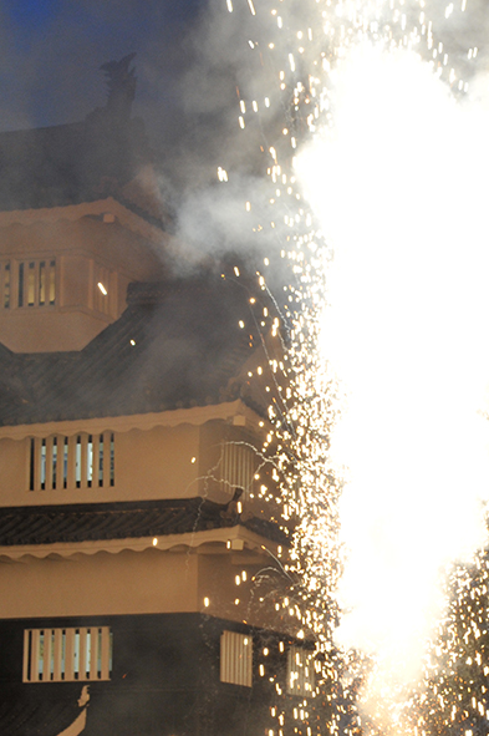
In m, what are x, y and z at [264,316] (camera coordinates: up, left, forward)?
(0.93, -0.37, 26.01)

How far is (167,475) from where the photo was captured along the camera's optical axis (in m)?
24.0

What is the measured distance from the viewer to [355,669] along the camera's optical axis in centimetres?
2395

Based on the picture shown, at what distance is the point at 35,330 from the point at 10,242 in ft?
5.96

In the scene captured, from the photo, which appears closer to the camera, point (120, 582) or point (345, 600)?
point (345, 600)

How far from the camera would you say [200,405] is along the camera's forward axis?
23.1 metres

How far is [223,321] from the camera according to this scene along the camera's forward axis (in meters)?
25.7

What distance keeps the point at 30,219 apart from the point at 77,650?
8298mm

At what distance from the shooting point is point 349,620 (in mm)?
20496

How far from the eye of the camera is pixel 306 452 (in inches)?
940

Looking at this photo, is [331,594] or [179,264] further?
[179,264]

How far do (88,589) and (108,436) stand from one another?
2685mm

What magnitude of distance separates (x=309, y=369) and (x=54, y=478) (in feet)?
22.2

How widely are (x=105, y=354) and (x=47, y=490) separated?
2.84 meters

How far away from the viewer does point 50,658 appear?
2401cm

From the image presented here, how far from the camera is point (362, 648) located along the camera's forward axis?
21.8 meters

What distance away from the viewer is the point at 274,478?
25.6 meters

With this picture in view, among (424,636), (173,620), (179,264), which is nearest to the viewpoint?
(424,636)

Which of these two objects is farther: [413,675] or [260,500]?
[260,500]

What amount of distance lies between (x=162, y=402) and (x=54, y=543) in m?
2.99

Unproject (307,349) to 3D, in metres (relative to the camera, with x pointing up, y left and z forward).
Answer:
(0.25, -0.88, 19.28)

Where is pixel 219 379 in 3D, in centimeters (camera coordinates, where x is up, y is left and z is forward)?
(-19, 41, 2357)

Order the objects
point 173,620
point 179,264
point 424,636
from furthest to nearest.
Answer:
point 179,264 > point 173,620 > point 424,636
